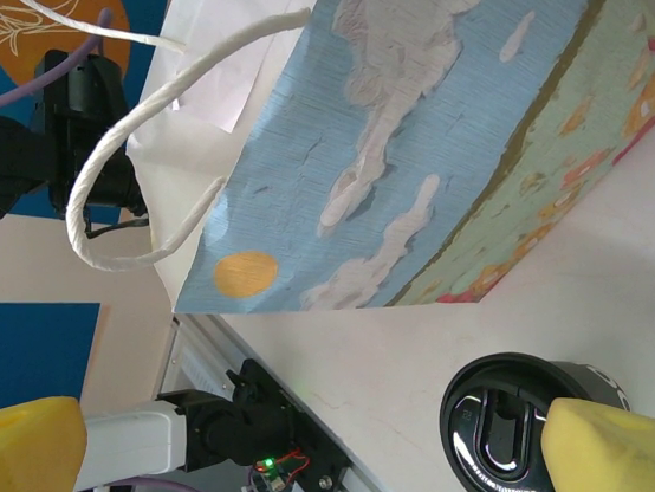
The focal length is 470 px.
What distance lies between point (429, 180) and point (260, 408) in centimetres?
38.1

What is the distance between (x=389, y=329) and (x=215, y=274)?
11.12 inches

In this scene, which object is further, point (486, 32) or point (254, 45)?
point (254, 45)

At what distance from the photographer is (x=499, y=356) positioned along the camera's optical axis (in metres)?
0.260

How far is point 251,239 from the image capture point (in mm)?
193

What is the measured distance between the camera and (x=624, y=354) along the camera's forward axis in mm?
311

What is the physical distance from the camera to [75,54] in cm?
38.8

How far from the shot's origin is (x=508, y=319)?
368mm

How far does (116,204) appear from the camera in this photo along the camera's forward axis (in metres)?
0.417

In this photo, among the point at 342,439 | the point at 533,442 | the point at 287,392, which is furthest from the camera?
the point at 287,392

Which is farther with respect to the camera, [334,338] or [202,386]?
[202,386]

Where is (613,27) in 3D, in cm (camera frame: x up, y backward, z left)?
(9.9, -21.7, -12.9)

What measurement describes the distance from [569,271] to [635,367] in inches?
2.91

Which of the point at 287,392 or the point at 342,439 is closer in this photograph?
the point at 342,439

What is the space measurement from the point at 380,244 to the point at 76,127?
0.299 m

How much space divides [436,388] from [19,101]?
539mm

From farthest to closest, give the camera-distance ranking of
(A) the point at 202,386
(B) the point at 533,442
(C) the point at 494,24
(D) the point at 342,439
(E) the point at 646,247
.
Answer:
(A) the point at 202,386, (D) the point at 342,439, (E) the point at 646,247, (B) the point at 533,442, (C) the point at 494,24

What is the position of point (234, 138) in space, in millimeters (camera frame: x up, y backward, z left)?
(64, -277, 56)

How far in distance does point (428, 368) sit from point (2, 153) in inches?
15.07

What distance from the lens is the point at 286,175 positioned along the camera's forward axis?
0.582 ft

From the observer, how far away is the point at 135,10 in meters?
0.555

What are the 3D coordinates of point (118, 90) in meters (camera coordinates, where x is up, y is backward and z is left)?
(0.139, -0.408, 0.187)

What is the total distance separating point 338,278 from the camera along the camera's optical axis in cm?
23.9
